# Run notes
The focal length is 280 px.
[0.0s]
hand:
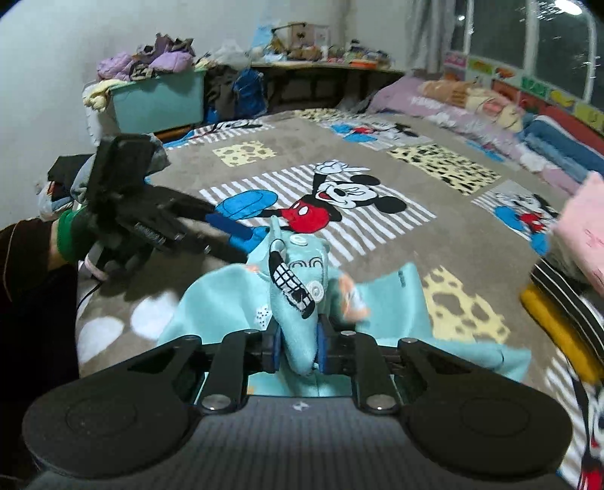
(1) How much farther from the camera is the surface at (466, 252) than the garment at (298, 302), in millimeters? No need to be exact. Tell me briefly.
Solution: 268 mm.
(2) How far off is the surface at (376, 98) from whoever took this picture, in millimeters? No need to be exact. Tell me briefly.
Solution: Around 1374 mm.
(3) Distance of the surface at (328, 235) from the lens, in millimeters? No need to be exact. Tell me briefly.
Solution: Maybe 410 mm.
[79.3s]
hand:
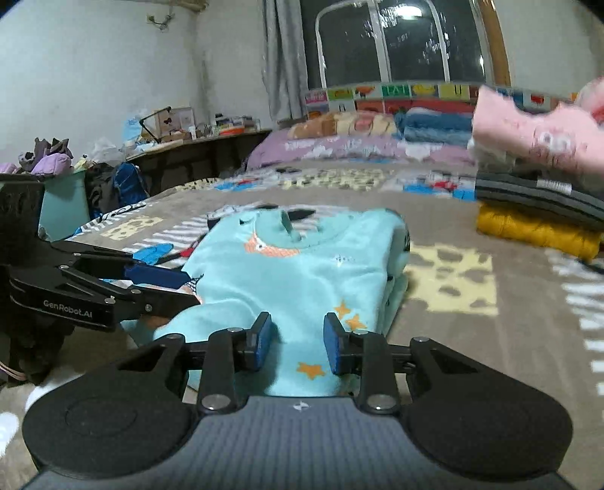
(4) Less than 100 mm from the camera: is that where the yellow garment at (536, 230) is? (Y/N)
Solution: N.
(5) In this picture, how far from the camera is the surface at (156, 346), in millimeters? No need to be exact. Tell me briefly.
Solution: Somewhere near 77 mm.
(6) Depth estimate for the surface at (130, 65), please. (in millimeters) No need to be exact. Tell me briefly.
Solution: 1396 mm or so.
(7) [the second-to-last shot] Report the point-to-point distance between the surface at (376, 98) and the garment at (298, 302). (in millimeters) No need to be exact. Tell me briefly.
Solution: approx 1606 mm
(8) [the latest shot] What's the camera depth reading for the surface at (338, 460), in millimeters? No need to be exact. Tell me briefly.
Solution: Depth: 40 mm.
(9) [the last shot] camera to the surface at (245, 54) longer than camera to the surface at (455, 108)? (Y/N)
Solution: Y.
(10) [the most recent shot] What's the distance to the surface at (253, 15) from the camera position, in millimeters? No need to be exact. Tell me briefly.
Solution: 1508 mm from the camera.
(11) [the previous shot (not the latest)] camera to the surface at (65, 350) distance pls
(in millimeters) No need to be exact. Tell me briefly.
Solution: Estimated at 255 mm.
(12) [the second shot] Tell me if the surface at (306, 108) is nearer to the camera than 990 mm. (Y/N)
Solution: N.
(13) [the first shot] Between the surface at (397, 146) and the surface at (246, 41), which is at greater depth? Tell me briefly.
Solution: The surface at (246, 41).
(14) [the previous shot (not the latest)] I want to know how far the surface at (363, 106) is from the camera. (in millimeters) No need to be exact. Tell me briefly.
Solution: 1566 mm, roughly.
